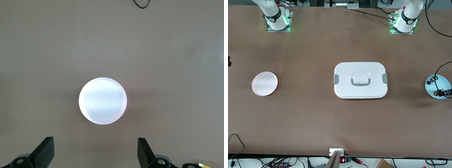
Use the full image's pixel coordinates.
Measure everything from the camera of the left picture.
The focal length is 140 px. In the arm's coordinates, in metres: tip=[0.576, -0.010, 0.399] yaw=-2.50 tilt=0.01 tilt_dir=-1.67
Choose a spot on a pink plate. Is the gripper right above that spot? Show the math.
Pink plate: at (103, 100)
Going straight down, the gripper lands at: (102, 93)
Gap right in the image ≈ 0.003 m
Gap up in the image ≈ -0.029 m
Image right, in the arm's axes = (cos(yaw), sin(yaw)) = (cos(-2.50), sin(-2.50)) = (-0.801, -0.598)
Image up, in the arm's axes = (-sin(yaw), cos(yaw)) = (0.598, -0.801)
Move = gap right × image right + gap up × image up = 0.003 × (-0.801, -0.598) + (-0.029) × (0.598, -0.801) = (-0.020, 0.021) m
Goal = tip + move = (0.576, -0.010) + (-0.020, 0.021) = (0.556, 0.011) m
Length of the move = √((-0.020)² + 0.021²) = 0.029 m
Lined up (within 0.02 m)? 0.029 ≥ 0.02, so no
